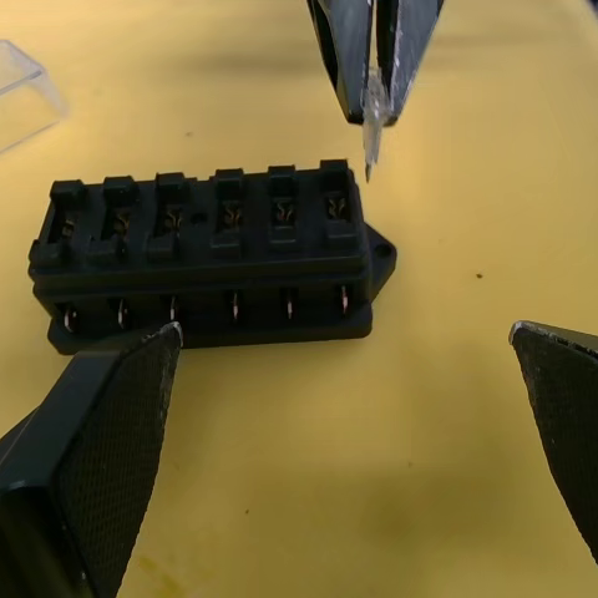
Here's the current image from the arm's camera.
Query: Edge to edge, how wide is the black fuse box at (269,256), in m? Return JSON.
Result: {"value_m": 0.047}
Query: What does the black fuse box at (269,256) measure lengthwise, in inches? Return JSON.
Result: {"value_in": 4.0}
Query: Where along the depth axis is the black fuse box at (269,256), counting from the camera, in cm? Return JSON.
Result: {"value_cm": 12.5}
